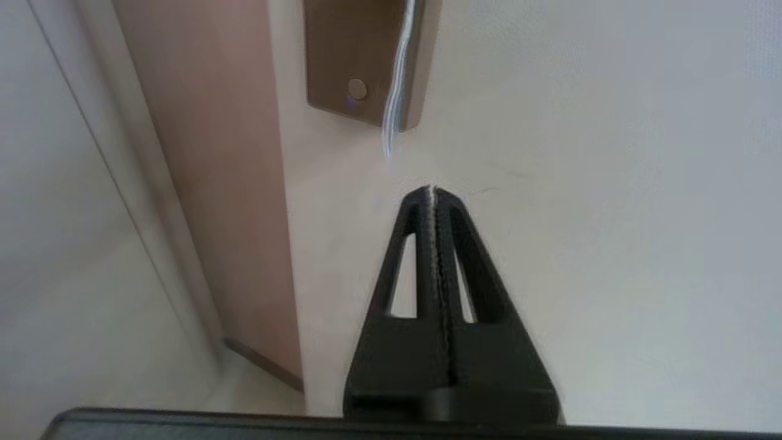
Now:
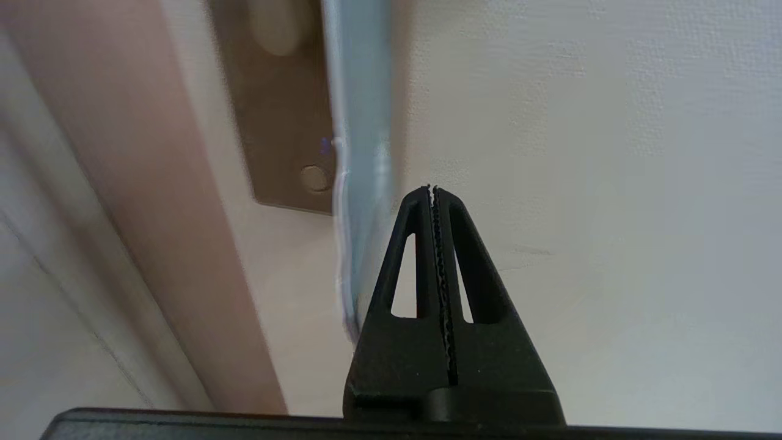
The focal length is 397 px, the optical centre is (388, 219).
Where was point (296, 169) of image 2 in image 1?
[344, 79]
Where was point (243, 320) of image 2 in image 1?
[257, 232]
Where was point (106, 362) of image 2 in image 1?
[136, 246]
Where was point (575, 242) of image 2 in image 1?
[543, 170]
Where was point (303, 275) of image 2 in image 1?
[329, 175]
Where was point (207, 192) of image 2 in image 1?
[248, 107]
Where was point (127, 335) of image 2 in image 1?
[155, 228]
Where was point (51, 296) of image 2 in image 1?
[101, 177]
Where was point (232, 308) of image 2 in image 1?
[249, 220]
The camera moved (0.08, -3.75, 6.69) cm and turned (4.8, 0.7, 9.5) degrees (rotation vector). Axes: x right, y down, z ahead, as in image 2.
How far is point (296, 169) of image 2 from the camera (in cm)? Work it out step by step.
In image 1: (344, 79)
Lens distortion: small
With the camera's turn undone = (344, 79) rotated by (-4.8, -0.7, -9.5) degrees = (321, 124)
Shift in y = 124 − 169 = -45 px
Pixels from centre = 124 − 219 = -95 px
Depth = (focal length × move down − pixels from centre × move ahead) ÷ shift = (397 × (-3.75) − (-95) × 6.69) ÷ (-45) = (-1488.75 − (-635.55)) ÷ (-45) = -853.2 ÷ (-45) = 19.0 cm
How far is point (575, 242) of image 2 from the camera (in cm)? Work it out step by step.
In image 1: (543, 170)
Lens distortion: small
With the camera's turn undone = (543, 170) rotated by (-4.8, -0.7, -9.5) degrees = (529, 179)
Shift in y = 179 − 242 = -63 px
Pixels from centre = 179 − 219 = -40 px
Depth = (focal length × move down − pixels from centre × move ahead) ÷ shift = (397 × (-3.75) − (-40) × 6.69) ÷ (-63) = (-1488.75 − (-267.6)) ÷ (-63) = -1221.15 ÷ (-63) = 19.4 cm
